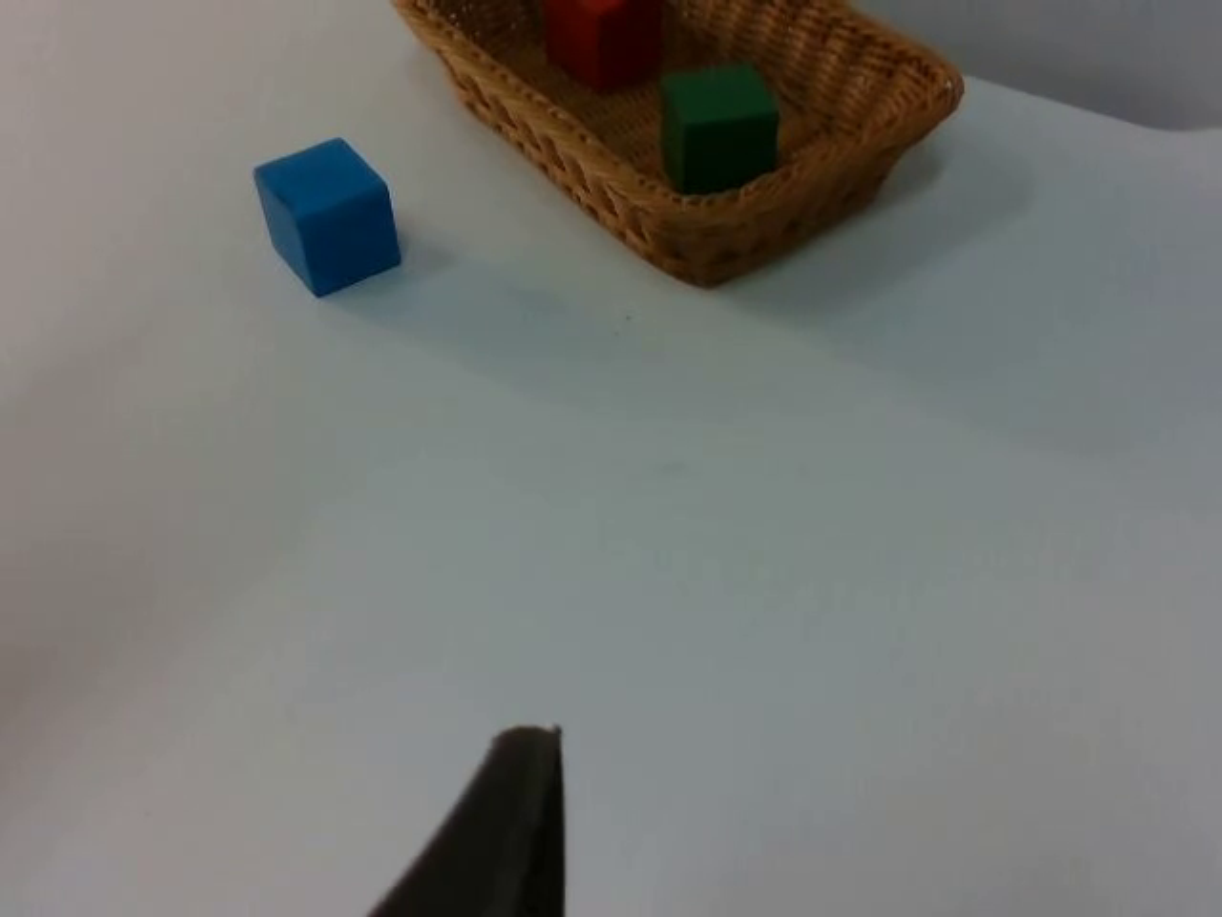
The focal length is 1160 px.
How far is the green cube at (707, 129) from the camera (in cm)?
60.5
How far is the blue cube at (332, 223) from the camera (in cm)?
55.9
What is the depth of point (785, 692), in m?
0.440
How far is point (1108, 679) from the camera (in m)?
0.444
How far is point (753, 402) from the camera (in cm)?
53.9
